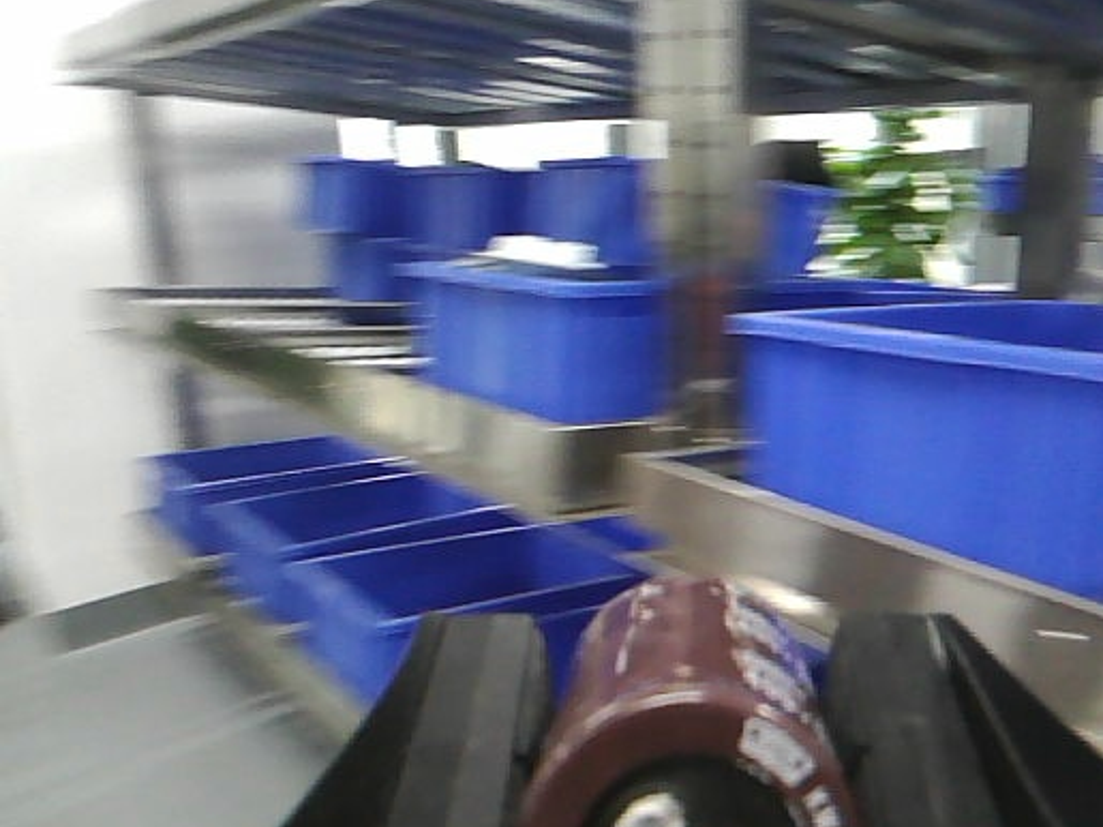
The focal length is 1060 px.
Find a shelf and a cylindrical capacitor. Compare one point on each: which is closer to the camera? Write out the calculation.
Shelf: at (900, 566), depth ≈ 77.2 cm
Cylindrical capacitor: at (690, 770), depth ≈ 9.8 cm
Comparison: 9.8 < 77.2
Answer: cylindrical capacitor
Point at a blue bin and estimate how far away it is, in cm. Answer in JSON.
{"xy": [1029, 427], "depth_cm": 70.2}
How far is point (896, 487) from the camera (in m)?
0.79
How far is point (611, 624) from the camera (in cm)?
12.4
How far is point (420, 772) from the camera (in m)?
0.09
